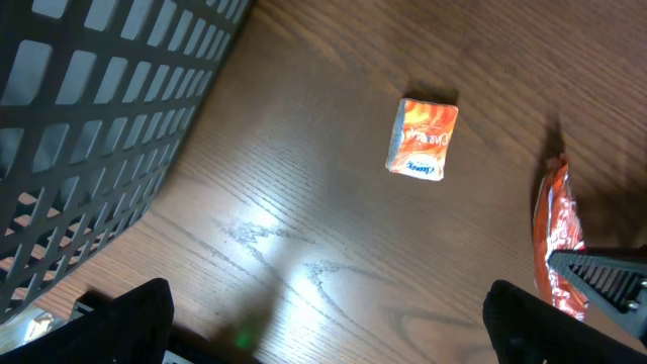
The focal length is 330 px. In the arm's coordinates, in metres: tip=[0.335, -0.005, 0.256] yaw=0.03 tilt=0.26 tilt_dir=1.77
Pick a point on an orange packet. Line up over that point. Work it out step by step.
Orange packet: at (426, 119)
Going straight down, the gripper lands at: (336, 163)
Error right in the image ≈ 0.085 m
Error up in the image ≈ 0.047 m
Image right, in the arm's axes = (cos(yaw), sin(yaw)) = (cos(0.03), sin(0.03)) = (1.000, 0.030)
Image up, in the arm's axes = (-sin(yaw), cos(yaw)) = (-0.030, 1.000)
Move = error right × image right + error up × image up = 0.085 × (1.000, 0.030) + 0.047 × (-0.030, 1.000) = (0.084, 0.050) m
Target = tip + move = (0.335, -0.005) + (0.084, 0.050) = (0.419, 0.045) m
Length of the move = √(0.084² + 0.050²) = 0.098 m
Already lined up (within 0.02 m)? 0.098 ≥ 0.02, so no
